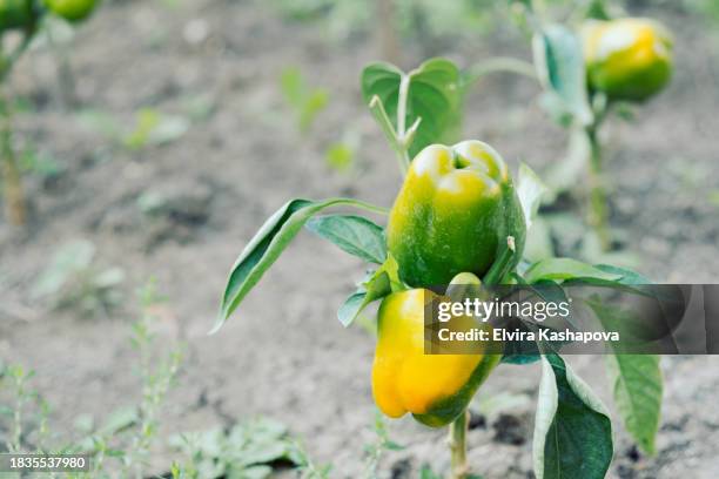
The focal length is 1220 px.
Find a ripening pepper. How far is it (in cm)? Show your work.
Pixel: (420, 369)
Edges: (384, 298), (454, 419)
Apparent span = √((454 - 384)² + (419 - 298)²) = 140 px
Real span ≈ 8.0 cm
Distance = focal length × real span / apparent span = 1220 × 8.0 / 140 = 69.7 cm
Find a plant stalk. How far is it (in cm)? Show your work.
Pixel: (598, 190)
Edges: (591, 126), (603, 250)
Apparent span = √((603 - 591)² + (250 - 126)²) = 125 px
Real span ≈ 11.6 cm
Distance = focal length × real span / apparent span = 1220 × 11.6 / 125 = 113.2 cm
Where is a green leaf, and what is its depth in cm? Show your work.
Pixel: (273, 248)
Edges: (212, 330), (349, 198)
Apparent span = √((349 - 212)² + (330 - 198)²) = 190 px
Real span ≈ 11.2 cm
Distance = focal length × real span / apparent span = 1220 × 11.2 / 190 = 71.9 cm
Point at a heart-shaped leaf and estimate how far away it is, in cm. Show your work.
Pixel: (420, 99)
Edges: (364, 68), (461, 122)
Apparent span = √((461 - 364)² + (122 - 68)²) = 111 px
Real span ≈ 7.6 cm
Distance = focal length × real span / apparent span = 1220 × 7.6 / 111 = 83.5 cm
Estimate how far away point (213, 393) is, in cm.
98.2
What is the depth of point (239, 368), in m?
1.018
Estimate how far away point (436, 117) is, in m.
0.842
